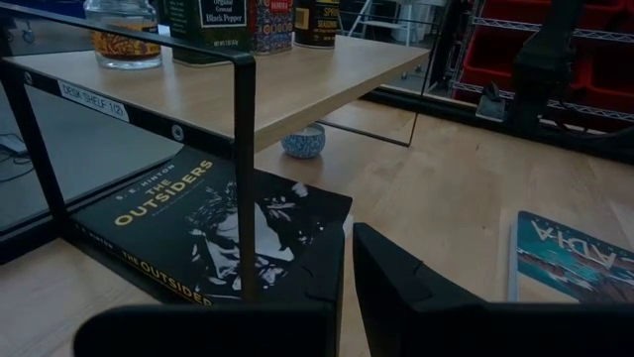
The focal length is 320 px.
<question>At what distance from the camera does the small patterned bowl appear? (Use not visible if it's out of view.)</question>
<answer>Approximately 0.439 metres</answer>
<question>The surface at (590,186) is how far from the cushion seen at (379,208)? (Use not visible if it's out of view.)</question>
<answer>not visible</answer>
